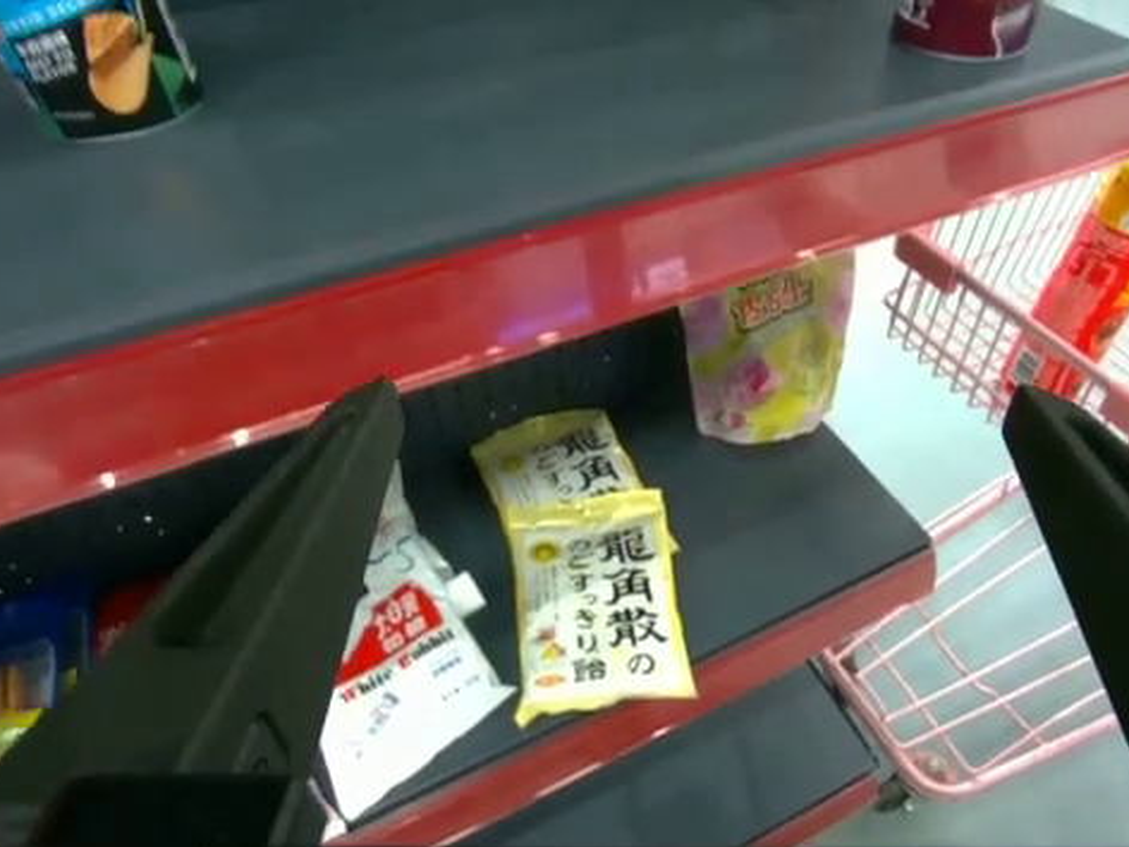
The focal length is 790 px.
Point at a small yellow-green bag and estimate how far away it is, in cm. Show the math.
Position in the image: (769, 348)
Endpoints: (687, 365), (845, 340)
Size in pixels = √((845 − 687)² + (365 − 340)²) = 160 px
Real size ≈ 15.3 cm
Distance = focal length × real size / size in pixels = 790 × 15.3 / 160 = 75.5 cm
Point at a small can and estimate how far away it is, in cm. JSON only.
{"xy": [1106, 240], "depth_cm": 56.7}
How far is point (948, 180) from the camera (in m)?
0.340
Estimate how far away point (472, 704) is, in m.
0.570
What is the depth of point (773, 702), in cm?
98.9
